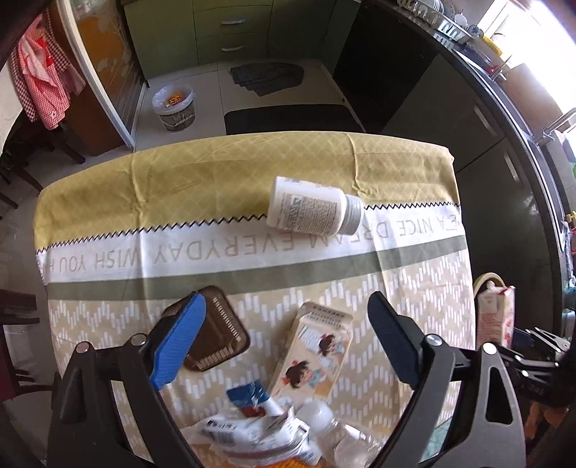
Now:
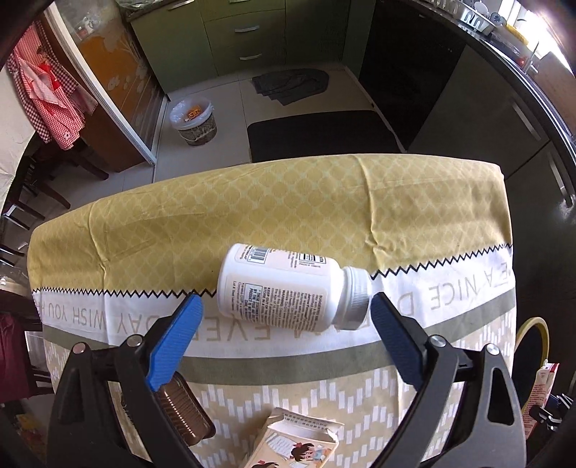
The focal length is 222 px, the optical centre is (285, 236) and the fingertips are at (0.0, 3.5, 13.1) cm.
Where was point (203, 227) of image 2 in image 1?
[244, 170]
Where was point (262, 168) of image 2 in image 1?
[287, 134]
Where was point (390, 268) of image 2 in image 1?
[369, 205]
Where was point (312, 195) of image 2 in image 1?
[320, 153]
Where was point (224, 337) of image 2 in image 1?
[260, 250]
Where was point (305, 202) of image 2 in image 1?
[315, 157]
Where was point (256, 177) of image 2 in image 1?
[284, 139]
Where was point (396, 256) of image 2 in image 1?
[373, 198]
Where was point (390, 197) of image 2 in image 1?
[367, 159]
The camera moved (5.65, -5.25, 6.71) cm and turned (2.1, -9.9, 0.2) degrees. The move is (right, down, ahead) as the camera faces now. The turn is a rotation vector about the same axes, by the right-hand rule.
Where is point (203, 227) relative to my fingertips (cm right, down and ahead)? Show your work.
In image 1: (244, 170)
Lens distortion: small
With the camera's turn undone = (244, 170) rotated by (-2.1, 9.9, -0.2) degrees = (283, 180)
Disparity in x = 283 − 203 = 80 px
Pixels from centre = 283 − 285 = -2 px
Depth = (focal length × move right − pixels from centre × move ahead) / disparity = (222 × 5.65 − (-2) × 6.71) / 80 = (1254.3 − (-13.42)) / 80 = 1267.72 / 80 = 15.8 cm
Right of the camera ≈ -6.1 cm
Down from the camera ≈ -0.7 cm
Offset = (right, down, depth) − fingertips = (-6.1, -0.7, 15.8) − (0.0, 3.5, 13.1) = (-6.1, -4.2, 2.7) cm
Between the fingers? no
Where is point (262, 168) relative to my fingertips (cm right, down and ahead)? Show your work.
In image 1: (287, 134)
Lens distortion: small
With the camera's turn undone = (287, 134) rotated by (-2.1, 9.9, -0.2) degrees = (325, 142)
Disparity in x = 325 − 262 = 63 px
Pixels from centre = 325 − 285 = 40 px
Depth = (focal length × move right − pixels from centre × move ahead) / disparity = (222 × 5.65 − 40 × 6.71) / 63 = (1254.3 − 268.4) / 63 = 985.9 / 63 = 15.6 cm
Right of the camera = (x − centre x) × depth / focal length = (262 − 285) × 15.6 / 222 = -1.6 cm
Down from the camera = (y − centre y) × depth / focal length = (168 − 236) × 15.6 / 222 = -4.8 cm
Offset = (right, down, depth) − fingertips = (-1.6, -4.8, 15.6) − (0.0, 3.5, 13.1) = (-1.6, -8.3, 2.5) cm
Between the fingers? no
